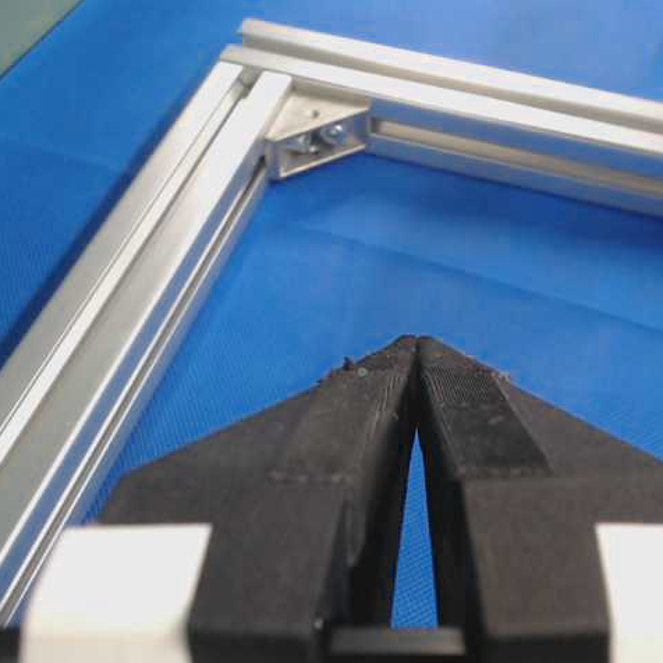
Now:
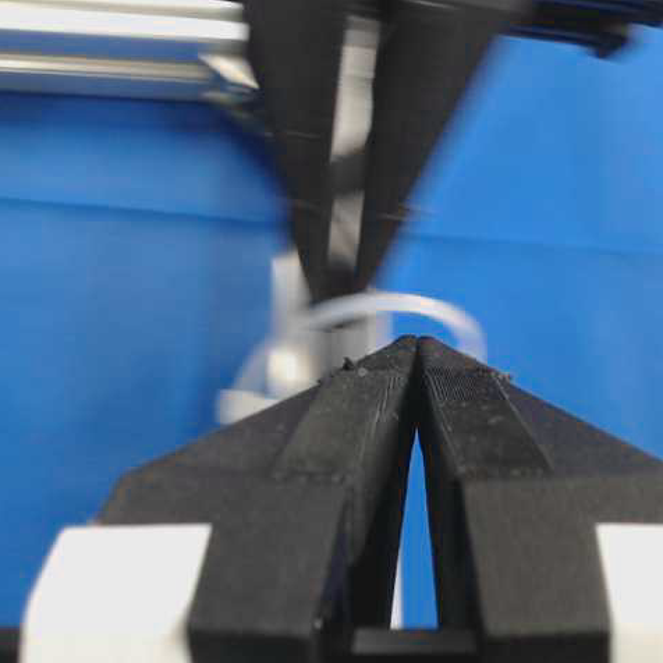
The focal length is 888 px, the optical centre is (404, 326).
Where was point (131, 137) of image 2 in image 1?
out of view
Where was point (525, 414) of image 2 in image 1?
on the gripper
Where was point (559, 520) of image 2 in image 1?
on the gripper
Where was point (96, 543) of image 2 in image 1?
on the gripper
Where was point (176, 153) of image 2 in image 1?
out of view
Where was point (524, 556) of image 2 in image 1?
on the gripper
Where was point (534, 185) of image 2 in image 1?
out of view
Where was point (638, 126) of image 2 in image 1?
out of view
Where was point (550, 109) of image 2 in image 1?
out of view
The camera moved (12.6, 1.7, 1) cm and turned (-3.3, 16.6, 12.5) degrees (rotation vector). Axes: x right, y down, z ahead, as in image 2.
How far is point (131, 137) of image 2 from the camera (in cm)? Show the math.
Same point in image 1: out of view, so can't triangulate
Estimated depth ≈ 31.3 cm
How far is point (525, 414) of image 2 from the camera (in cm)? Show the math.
Same point in image 1: it moves with the camera, so can't triangulate
Estimated depth ≈ 10.0 cm
